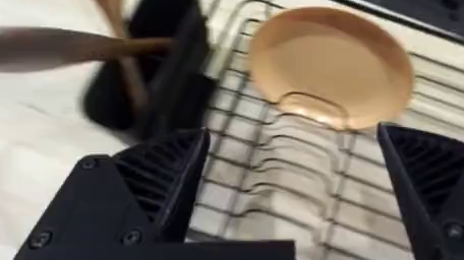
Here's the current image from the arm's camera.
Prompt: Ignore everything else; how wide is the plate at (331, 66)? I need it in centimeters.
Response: It measures about 17.4 centimeters.

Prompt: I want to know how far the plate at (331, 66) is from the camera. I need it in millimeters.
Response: It's 411 millimeters away.

